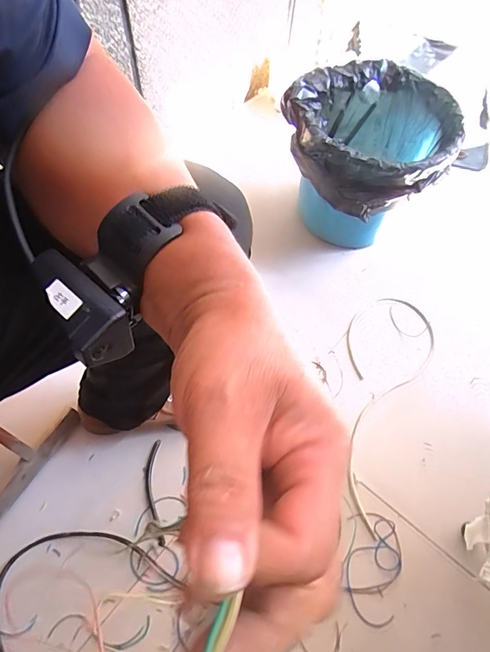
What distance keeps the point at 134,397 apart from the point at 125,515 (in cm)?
19.6

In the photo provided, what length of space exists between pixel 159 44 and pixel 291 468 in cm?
89.7

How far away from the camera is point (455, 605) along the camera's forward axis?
57.6cm

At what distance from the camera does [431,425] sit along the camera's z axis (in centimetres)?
69.6

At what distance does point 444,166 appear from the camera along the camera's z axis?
2.204 feet

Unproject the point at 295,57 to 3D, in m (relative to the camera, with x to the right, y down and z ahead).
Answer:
(0.140, -0.751, 1.165)

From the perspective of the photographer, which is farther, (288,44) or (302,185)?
(288,44)

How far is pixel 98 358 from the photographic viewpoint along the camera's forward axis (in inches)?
8.64

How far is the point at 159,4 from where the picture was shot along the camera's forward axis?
76.2cm

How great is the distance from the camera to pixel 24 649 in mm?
539

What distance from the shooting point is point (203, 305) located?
0.199 meters

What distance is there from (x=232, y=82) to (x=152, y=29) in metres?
0.287

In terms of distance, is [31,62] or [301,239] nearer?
[31,62]

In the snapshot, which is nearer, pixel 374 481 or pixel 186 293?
pixel 186 293

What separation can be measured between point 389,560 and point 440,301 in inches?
26.40

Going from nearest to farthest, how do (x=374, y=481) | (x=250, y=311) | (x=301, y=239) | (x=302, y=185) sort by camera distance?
(x=250, y=311) < (x=374, y=481) < (x=302, y=185) < (x=301, y=239)

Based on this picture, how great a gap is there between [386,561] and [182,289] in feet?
1.906

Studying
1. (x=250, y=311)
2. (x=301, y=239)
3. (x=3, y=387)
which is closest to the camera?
(x=250, y=311)

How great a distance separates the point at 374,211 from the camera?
725 mm

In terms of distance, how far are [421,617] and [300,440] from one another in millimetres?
593

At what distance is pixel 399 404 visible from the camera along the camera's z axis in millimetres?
721

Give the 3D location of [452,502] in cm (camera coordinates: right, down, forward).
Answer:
(31.8, 27.1, 63.9)

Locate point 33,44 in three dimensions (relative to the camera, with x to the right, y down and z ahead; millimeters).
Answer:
(-109, -146, 216)
